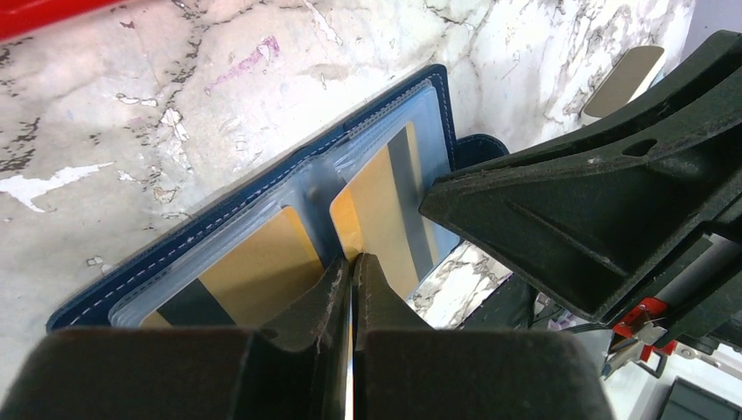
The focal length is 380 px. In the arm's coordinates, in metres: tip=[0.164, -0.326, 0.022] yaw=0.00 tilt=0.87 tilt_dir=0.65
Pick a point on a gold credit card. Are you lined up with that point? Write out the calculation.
Gold credit card: at (269, 270)
Spot straight below the gripper: (336, 251)
Offset right in the picture ≈ -0.035 m
Offset up in the picture ≈ 0.009 m (measured in the arm's xy plane; from this camera angle, the point appears below the landing spot)
Picture right, in the arm's axes = (cos(yaw), sin(yaw)) = (cos(0.00), sin(0.00)) = (1.000, 0.000)
Picture up, in the arm's axes = (-sin(yaw), cos(yaw)) = (0.000, 1.000)
Move = offset right × picture right + offset up × picture up = -0.035 × (1.000, 0.000) + 0.009 × (0.000, 1.000) = (-0.035, 0.009) m
New position = tip + move = (0.164, -0.326) + (-0.035, 0.009) = (0.129, -0.317) m
Length of the move = √((-0.035)² + 0.009²) = 0.036 m
Lined up (within 0.02 m)? 0.036 ≥ 0.02, so no
